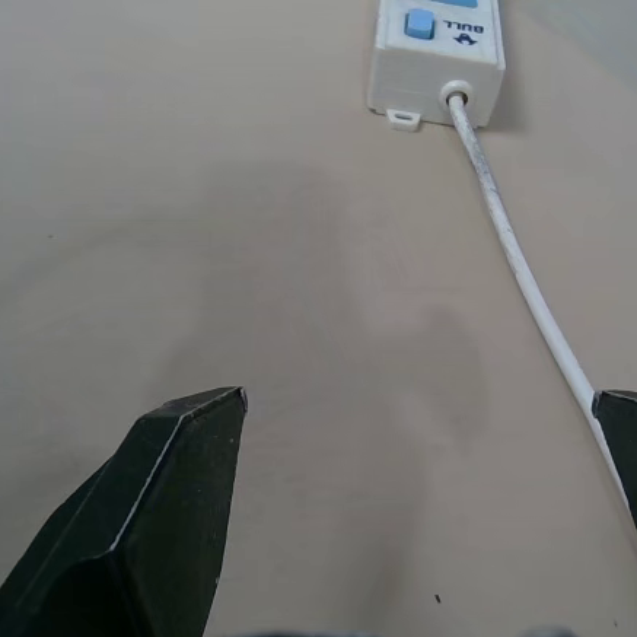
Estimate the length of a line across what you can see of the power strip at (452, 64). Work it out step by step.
True size ≈ 5.7 cm
Endpoints: (372, 64), (505, 64)
Size in the image = 505 - 372 = 133 px
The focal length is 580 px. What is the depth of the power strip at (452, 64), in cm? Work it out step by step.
Distance = focal length * true size / size in the image = 580 * 5.7 / 133 = 24.9 cm
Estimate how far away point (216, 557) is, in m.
0.09
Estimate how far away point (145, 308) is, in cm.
19.1
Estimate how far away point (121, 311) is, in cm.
18.9
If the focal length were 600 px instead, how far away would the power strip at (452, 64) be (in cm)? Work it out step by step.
Distance = focal length * true size / size in the image = 600 * 5.7 / 133 = 25.7 cm
